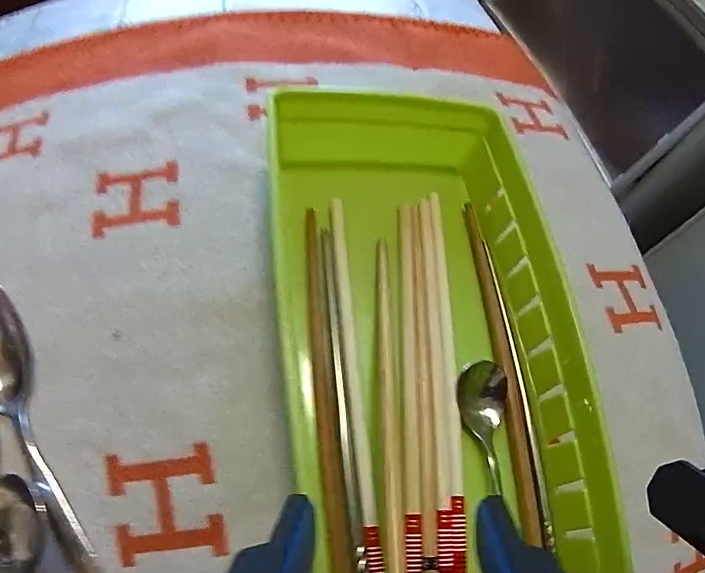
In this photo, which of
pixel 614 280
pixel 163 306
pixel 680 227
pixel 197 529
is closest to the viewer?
pixel 197 529

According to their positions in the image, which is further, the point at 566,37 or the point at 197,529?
the point at 566,37

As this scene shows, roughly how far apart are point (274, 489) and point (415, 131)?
7.38 inches

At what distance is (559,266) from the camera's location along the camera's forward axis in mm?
189

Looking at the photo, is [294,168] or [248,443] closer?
[248,443]

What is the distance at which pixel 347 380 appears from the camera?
191mm

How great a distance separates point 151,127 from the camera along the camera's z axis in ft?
0.821

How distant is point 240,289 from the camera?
210 millimetres

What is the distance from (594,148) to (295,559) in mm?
758

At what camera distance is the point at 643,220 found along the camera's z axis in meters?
0.633

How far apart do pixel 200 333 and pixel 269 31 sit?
0.242 meters

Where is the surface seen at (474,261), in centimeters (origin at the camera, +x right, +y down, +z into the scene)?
(6.2, -1.4, 23.7)

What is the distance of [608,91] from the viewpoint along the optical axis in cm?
62.2

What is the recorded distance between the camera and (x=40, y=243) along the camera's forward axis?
205mm

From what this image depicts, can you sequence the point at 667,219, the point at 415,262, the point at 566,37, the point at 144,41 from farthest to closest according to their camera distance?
the point at 566,37 > the point at 667,219 > the point at 144,41 > the point at 415,262

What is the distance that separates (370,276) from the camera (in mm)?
222

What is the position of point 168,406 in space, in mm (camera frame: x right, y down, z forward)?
(-77, 46, 180)

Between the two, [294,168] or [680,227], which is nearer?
[294,168]

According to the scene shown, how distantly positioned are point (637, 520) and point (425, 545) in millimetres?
122

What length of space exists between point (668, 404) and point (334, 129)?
240 mm

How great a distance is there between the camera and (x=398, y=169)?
25.7 centimetres

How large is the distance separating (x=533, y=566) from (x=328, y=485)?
105 mm

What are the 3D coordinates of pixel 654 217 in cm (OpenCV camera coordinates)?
(45.5, -13.0, 61.6)
